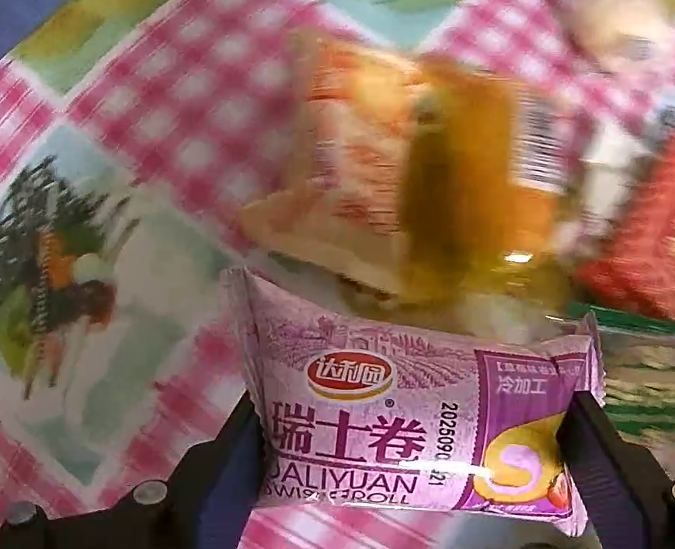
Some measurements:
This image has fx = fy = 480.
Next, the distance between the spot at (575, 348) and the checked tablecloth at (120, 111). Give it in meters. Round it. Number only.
0.20
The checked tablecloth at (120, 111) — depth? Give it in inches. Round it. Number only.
7
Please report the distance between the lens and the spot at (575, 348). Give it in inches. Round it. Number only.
4
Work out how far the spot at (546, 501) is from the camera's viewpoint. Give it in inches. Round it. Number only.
4
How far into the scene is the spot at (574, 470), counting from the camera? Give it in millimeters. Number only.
90
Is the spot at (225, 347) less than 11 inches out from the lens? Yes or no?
yes
